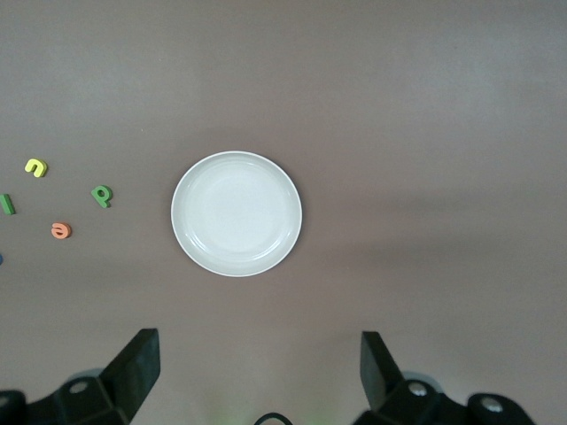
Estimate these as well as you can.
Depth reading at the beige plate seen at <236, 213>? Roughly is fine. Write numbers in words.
fifty-four centimetres

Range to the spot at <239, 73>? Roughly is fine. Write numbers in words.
fifty centimetres

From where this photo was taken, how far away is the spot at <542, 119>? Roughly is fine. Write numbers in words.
fifty-three centimetres

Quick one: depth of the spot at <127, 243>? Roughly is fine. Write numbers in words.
fifty-five centimetres

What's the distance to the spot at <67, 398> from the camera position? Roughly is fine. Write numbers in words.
ten centimetres

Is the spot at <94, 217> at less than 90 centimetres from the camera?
yes

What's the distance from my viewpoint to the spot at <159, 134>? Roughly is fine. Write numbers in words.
fifty-one centimetres

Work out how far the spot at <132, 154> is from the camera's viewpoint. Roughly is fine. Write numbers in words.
fifty-two centimetres

